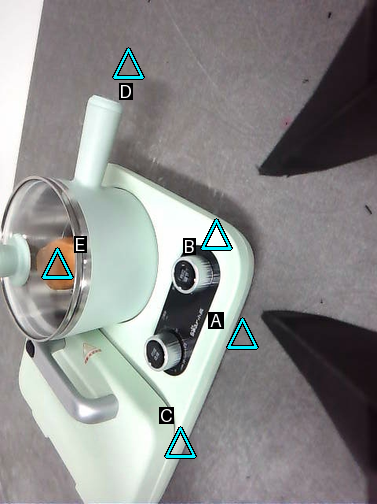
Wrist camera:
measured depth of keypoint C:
360 mm
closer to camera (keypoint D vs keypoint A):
Keypoint A
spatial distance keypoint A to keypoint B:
113 mm
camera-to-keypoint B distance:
311 mm
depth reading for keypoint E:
335 mm
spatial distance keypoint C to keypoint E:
217 mm
